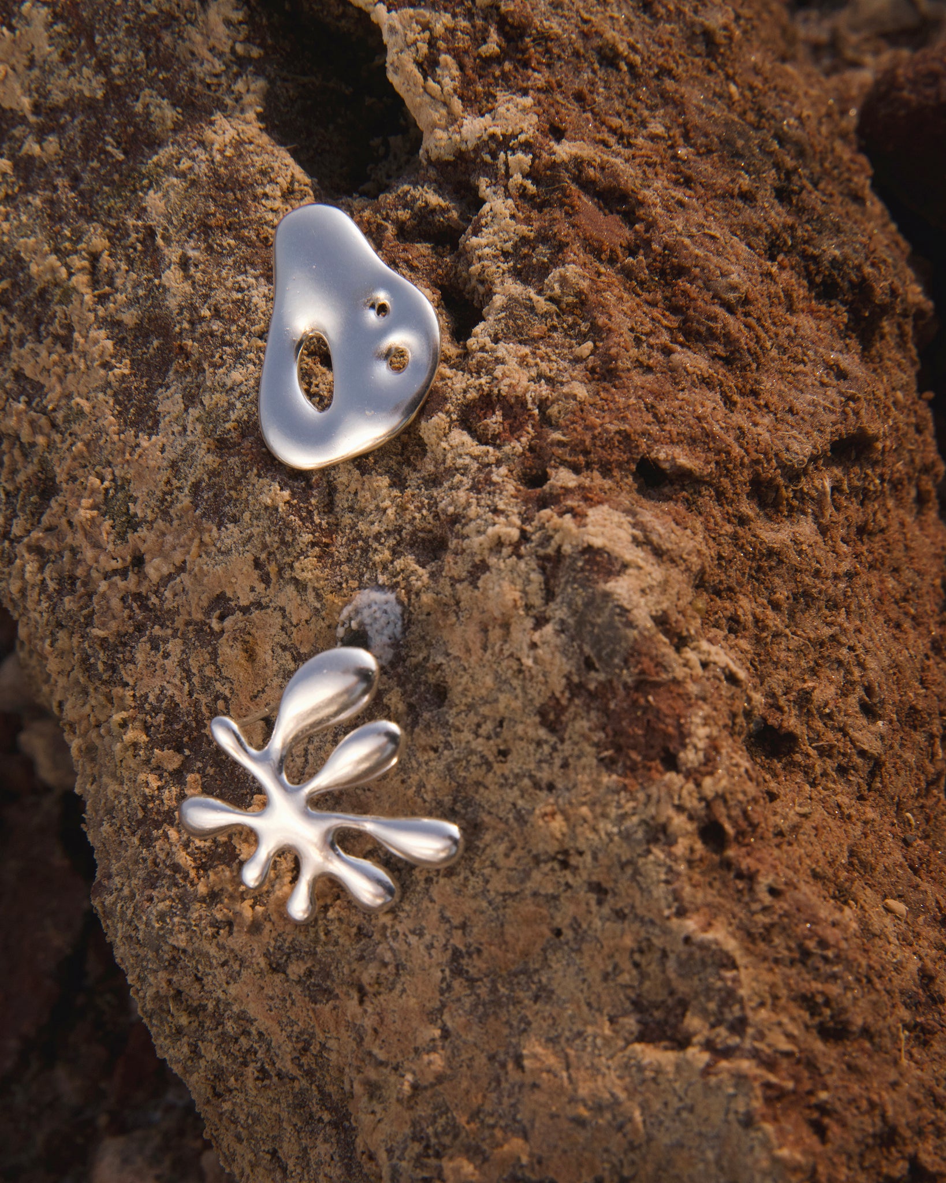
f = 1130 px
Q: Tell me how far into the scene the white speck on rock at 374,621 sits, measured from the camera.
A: Around 15.9 centimetres.
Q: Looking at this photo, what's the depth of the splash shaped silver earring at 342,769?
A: Around 15.2 centimetres.
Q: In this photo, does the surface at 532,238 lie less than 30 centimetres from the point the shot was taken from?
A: Yep.
